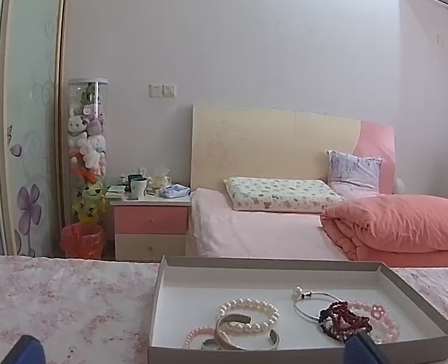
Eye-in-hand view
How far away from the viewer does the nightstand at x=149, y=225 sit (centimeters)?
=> about 207.3 cm
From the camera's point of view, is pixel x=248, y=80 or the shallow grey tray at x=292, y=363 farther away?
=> pixel x=248, y=80
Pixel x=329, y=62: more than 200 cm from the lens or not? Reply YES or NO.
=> YES
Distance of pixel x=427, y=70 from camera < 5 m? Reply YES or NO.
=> YES
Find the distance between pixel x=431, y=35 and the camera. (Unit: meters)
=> about 2.502 m
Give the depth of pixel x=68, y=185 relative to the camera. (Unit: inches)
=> about 91.4 in
